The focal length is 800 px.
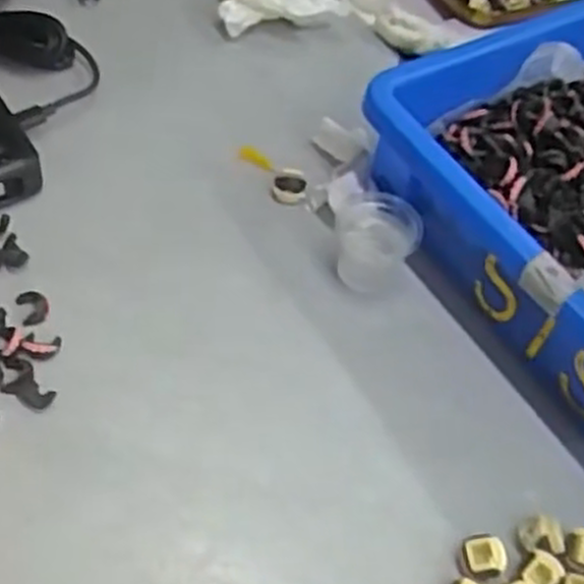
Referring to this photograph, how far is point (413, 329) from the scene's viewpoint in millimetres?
379

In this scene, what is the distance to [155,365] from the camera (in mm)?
346

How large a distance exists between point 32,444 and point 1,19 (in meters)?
0.248

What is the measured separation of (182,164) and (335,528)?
0.666ft

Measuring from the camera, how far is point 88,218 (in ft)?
1.263

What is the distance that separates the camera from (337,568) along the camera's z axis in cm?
30.3

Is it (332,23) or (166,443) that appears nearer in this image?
(166,443)

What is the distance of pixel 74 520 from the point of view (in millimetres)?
300

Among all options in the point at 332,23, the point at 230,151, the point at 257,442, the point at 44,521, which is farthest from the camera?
the point at 332,23

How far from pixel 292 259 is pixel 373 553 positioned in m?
0.145

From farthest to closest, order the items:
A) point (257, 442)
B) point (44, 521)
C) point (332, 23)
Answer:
point (332, 23) → point (257, 442) → point (44, 521)

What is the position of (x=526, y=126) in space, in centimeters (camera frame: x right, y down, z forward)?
(11.9, -8.4, 41.6)

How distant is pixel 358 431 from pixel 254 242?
111 mm

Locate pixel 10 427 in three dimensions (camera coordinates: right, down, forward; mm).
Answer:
(-113, 55, 317)

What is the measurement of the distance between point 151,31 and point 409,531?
32.5 cm

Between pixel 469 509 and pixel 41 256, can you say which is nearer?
pixel 469 509

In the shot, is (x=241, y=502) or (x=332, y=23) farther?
(x=332, y=23)

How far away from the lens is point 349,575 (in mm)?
302

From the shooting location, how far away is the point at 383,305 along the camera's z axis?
38.2 centimetres

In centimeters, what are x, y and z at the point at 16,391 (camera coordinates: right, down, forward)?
(-11.3, 4.1, 32.4)

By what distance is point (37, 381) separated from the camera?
32.8cm

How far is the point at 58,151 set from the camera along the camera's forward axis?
40.5 cm

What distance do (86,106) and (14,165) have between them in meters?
0.071
